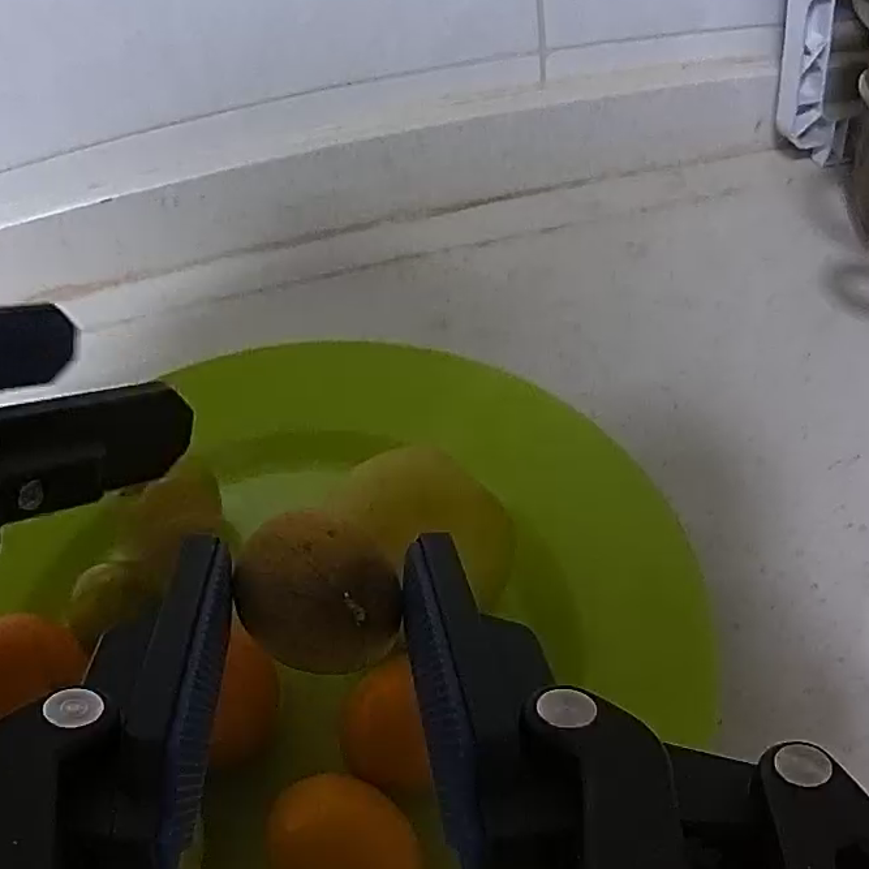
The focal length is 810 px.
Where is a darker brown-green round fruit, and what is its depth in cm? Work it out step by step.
Pixel: (315, 593)
Opposite edges: (256, 532), (381, 657)
Apparent size = √((381 - 256)² + (657 - 532)²) = 177 px
True size ≈ 2.7 cm
Depth = focal length · true size / apparent size = 810 · 2.7 / 177 = 12.4 cm
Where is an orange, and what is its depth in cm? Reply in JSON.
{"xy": [344, 852], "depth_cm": 13.4}
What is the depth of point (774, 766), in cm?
6.3
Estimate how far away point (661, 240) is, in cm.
31.4
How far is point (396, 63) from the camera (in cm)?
32.5
